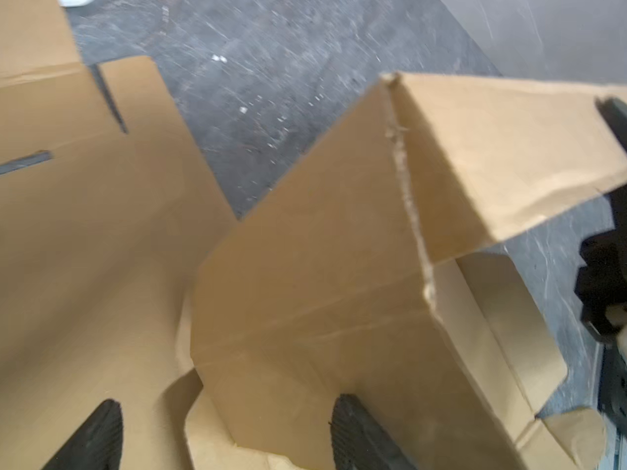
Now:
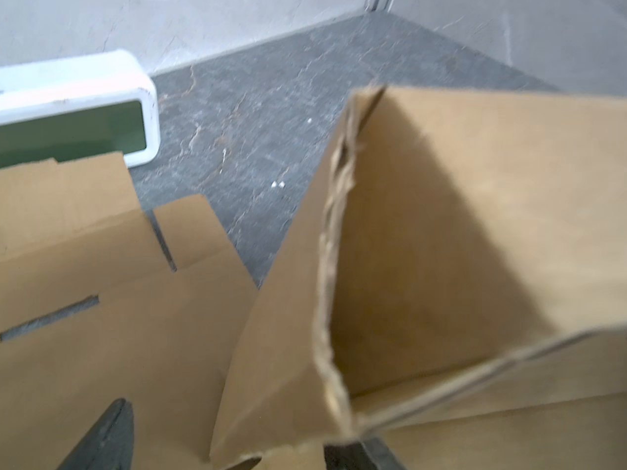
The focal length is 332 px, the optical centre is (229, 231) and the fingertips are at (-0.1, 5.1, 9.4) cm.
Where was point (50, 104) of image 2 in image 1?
out of view
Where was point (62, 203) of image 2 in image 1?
out of view
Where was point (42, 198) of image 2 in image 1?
out of view
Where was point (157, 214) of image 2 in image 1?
[104, 71]
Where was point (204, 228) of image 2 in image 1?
[153, 94]
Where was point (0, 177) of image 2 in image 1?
out of view
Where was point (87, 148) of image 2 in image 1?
out of view
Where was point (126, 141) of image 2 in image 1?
out of view
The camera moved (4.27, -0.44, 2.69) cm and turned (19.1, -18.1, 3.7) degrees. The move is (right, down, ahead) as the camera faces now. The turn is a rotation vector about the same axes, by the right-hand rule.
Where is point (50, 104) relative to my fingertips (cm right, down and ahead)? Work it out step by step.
Same point in image 1: out of view, so can't triangulate
Depth ~ 22.4 cm
Right of the camera ~ -12.1 cm
Down from the camera ~ -8.0 cm
From the fingertips = (right, down, depth) - fingertips = (-12.1, -8.0, 22.4) - (-0.1, 5.1, 9.4) = (-12.0, -13.1, 13.0) cm
Between the fingers? no
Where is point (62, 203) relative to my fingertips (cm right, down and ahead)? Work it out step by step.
Same point in image 1: out of view, so can't triangulate
Depth ~ 24.5 cm
Right of the camera ~ -12.3 cm
Down from the camera ~ -1.9 cm
From the fingertips = (right, down, depth) - fingertips = (-12.3, -1.9, 24.5) - (-0.1, 5.1, 9.4) = (-12.2, -7.0, 15.1) cm
Between the fingers? no
